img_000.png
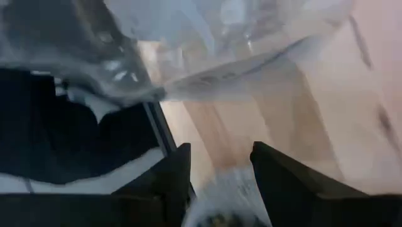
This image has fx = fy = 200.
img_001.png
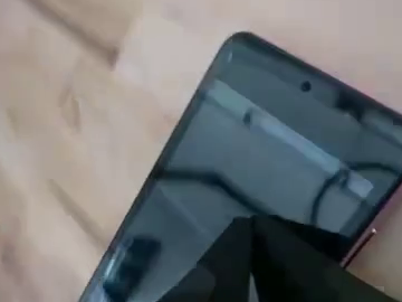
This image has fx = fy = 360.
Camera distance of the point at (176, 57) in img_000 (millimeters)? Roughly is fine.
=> approx. 206 millimeters
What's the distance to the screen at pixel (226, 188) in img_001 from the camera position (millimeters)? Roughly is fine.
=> approx. 116 millimeters
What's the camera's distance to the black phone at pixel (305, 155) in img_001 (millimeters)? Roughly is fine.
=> approx. 104 millimeters
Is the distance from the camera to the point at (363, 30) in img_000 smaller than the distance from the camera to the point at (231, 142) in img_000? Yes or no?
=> yes
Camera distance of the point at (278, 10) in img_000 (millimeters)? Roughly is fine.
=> approx. 164 millimeters
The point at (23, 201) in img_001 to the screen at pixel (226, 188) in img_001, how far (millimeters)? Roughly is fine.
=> approx. 136 millimeters
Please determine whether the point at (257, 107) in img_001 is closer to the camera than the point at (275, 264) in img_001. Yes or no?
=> no
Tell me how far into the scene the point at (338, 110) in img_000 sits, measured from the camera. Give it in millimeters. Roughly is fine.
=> approx. 159 millimeters
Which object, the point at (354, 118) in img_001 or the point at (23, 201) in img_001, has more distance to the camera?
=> the point at (23, 201) in img_001
